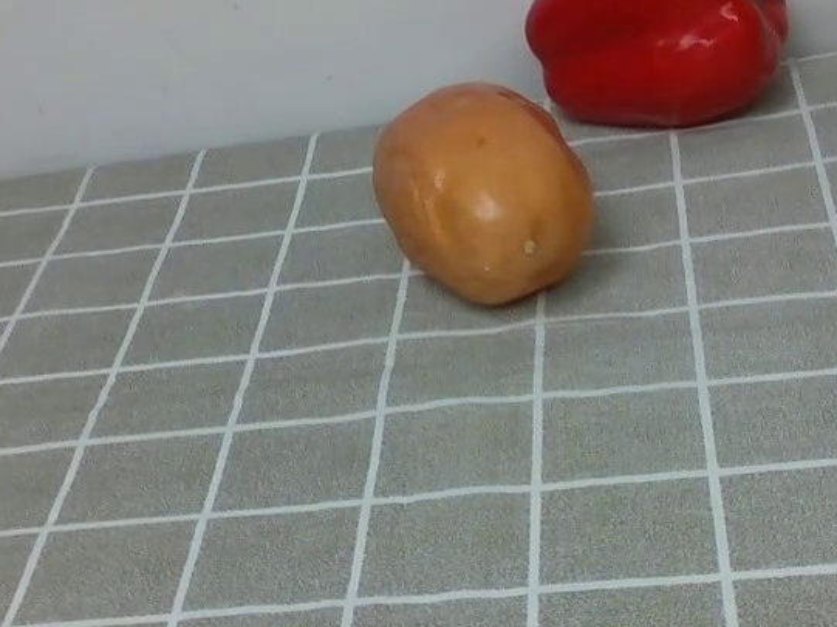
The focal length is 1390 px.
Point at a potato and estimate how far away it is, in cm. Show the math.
Pixel: (483, 192)
Opposite edges: (431, 95), (538, 293)
Apparent size = √((538 - 431)² + (293 - 95)²) = 225 px
Real size ≈ 7.0 cm
Depth = focal length × real size / apparent size = 1390 × 7.0 / 225 = 43.2 cm
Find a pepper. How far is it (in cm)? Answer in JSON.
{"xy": [659, 13], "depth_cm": 47.2}
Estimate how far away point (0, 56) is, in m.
0.55
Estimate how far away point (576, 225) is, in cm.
41.8
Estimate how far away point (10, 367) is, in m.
0.47
